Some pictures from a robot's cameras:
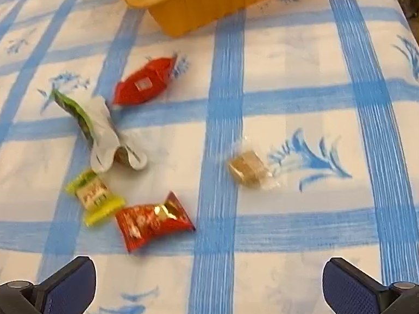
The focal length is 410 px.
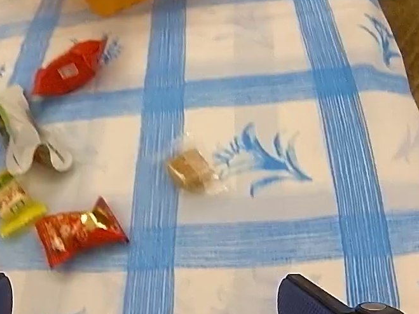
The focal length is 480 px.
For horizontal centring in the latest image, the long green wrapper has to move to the right.
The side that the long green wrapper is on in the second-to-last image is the left.
